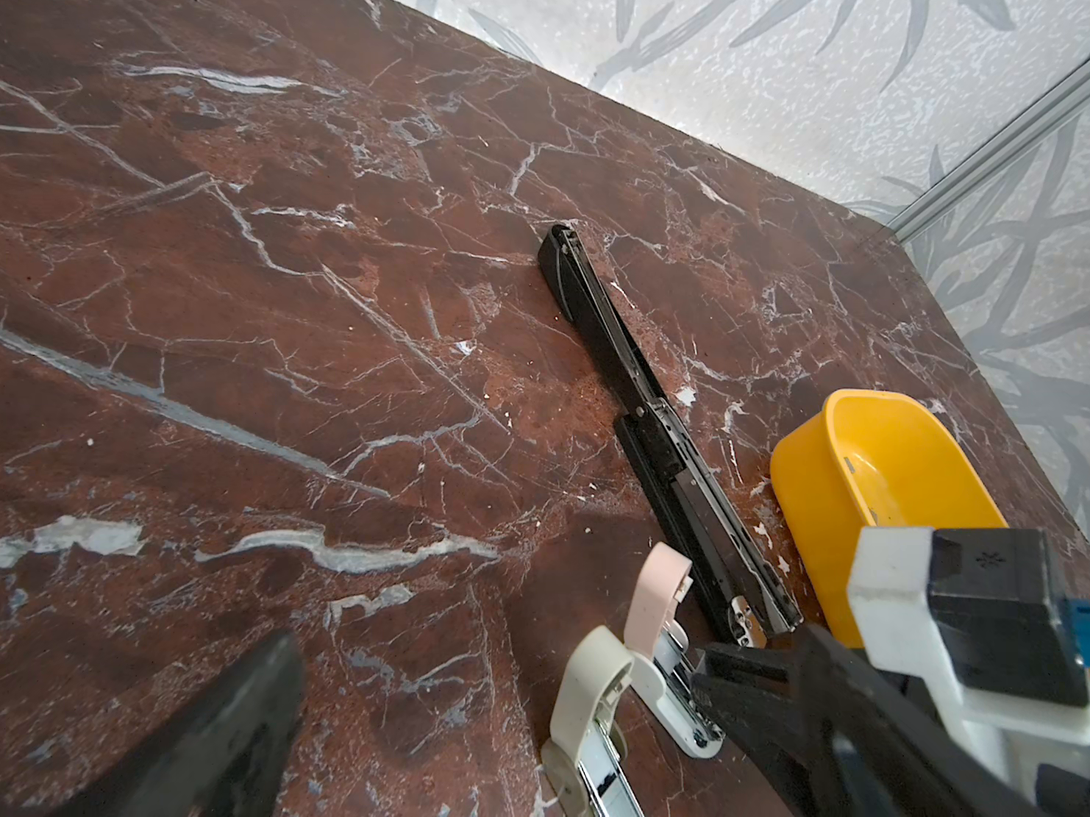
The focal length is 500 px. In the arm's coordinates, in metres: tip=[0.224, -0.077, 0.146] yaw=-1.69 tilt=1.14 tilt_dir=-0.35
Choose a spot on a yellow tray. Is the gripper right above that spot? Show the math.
Yellow tray: at (873, 465)
Going straight down, the gripper lands at: (383, 711)
Offset right in the image: about 0.377 m
Offset up in the image: about 0.170 m
Image right, in the arm's axes = (cos(yaw), sin(yaw)) = (cos(-1.69), sin(-1.69)) = (-0.119, -0.993)
Image up, in the arm's axes = (-sin(yaw), cos(yaw)) = (0.993, -0.119)
Move = offset right * image right + offset up * image up = 0.377 * (-0.119, -0.993) + 0.170 * (0.993, -0.119) = (0.124, -0.395) m
Target = tip + move = (0.224, -0.077) + (0.124, -0.395) = (0.348, -0.472) m
Distance to move = sqrt(0.124^2 + (-0.395)^2) = 0.414 m
Lined up (within 0.02 m)? 0.414 >= 0.02, so no
